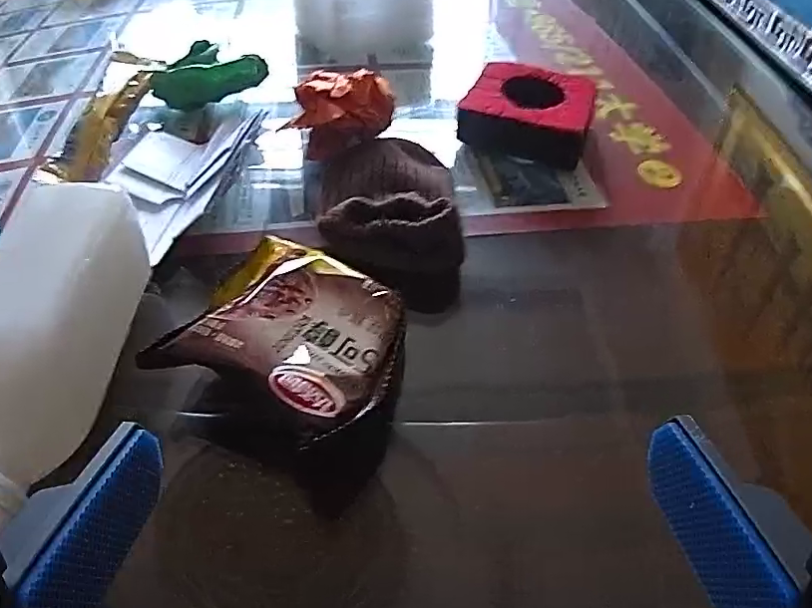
less depth (the bottle vs the red box)	The bottle
the red box span across	6.6 cm
the brown knit hat camera range	24.2 cm
required jaw opening for the brown knit hat	5.5 cm
